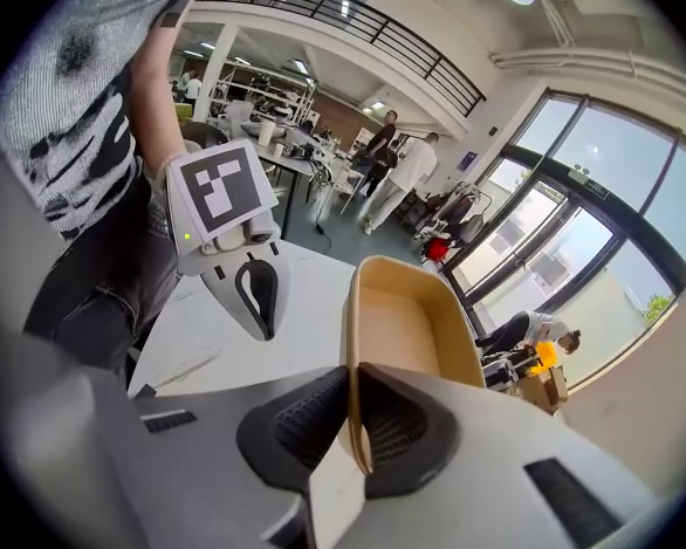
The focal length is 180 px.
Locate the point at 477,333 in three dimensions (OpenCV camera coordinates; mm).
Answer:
(2049, 920, 2236)

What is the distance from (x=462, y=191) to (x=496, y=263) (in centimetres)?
135.2

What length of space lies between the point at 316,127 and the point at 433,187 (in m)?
6.093

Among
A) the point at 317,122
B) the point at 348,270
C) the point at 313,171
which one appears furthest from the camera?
the point at 317,122

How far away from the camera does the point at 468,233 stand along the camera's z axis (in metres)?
2.324

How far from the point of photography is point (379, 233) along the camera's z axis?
294.3 centimetres

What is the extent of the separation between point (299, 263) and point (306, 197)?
2.388 meters

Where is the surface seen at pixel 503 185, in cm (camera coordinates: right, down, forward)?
(281.6, -157.4, 220.9)

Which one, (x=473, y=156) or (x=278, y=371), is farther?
(x=473, y=156)

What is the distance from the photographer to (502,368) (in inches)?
40.18

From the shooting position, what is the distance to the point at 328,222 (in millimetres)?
2424

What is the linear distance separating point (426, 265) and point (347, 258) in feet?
5.683

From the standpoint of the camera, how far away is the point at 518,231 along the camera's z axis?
1923mm

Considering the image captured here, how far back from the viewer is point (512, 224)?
202.1 centimetres

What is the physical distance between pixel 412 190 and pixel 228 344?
4.072m

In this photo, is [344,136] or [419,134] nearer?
[419,134]

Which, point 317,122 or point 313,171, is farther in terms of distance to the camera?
point 317,122

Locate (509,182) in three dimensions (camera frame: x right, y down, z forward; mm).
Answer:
(2865, -1607, 2099)

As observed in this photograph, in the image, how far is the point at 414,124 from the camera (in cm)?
450.1

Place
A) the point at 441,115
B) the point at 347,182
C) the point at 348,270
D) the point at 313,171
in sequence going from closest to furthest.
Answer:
the point at 348,270 → the point at 313,171 → the point at 347,182 → the point at 441,115

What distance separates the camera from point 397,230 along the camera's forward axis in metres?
3.411

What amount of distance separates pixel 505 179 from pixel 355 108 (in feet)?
21.653

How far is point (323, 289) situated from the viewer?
460 mm
